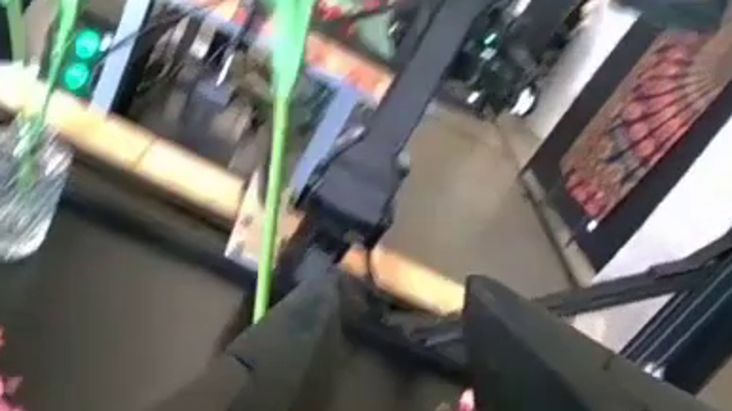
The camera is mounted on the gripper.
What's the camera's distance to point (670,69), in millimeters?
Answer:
About 3523 millimeters
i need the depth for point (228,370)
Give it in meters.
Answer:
About 0.07 meters
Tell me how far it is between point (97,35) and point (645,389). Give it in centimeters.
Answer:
About 215 centimeters
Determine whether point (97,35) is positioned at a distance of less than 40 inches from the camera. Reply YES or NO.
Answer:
NO
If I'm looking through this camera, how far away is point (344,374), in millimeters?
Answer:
About 572 millimeters
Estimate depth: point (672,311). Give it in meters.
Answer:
About 0.63 meters
